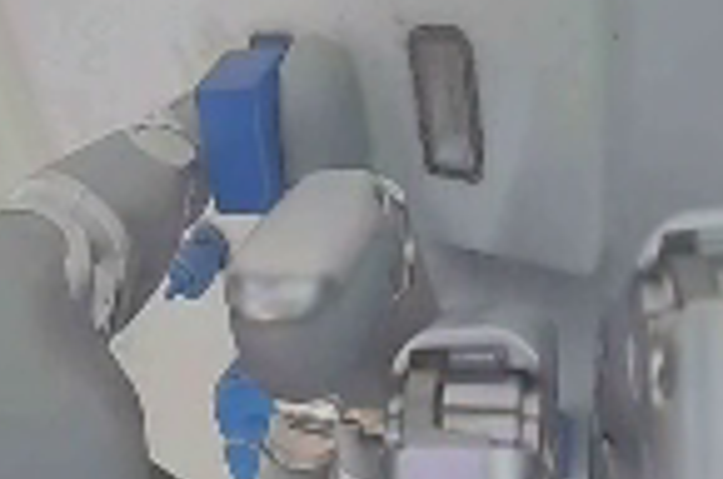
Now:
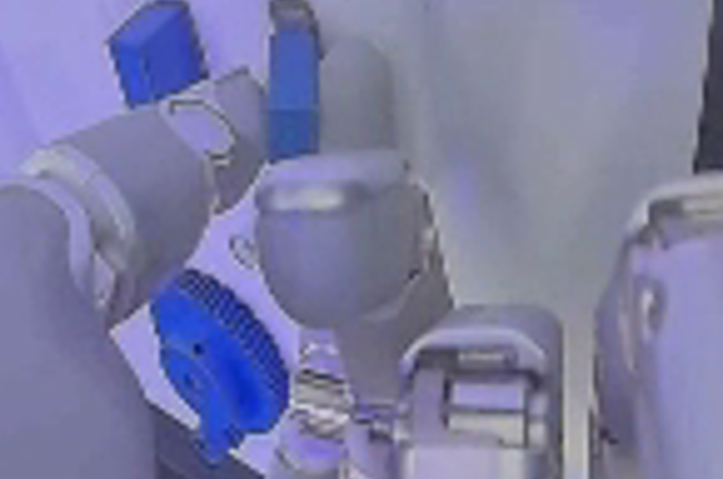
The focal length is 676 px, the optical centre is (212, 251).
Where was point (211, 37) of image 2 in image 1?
[328, 80]
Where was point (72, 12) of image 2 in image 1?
[138, 56]
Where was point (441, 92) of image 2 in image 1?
[620, 143]
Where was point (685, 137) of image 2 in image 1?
out of view
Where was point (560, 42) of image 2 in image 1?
out of view
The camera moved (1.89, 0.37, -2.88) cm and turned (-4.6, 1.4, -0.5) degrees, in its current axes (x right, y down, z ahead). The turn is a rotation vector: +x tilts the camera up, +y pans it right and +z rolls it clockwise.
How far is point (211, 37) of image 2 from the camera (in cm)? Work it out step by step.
Match in image 1: (328, 80)
Lens distortion: too large to triangulate
Depth ≈ 15.2 cm
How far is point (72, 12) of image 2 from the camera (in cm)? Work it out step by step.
Match in image 1: (138, 56)
Lens distortion: too large to triangulate
Depth ≈ 19.5 cm
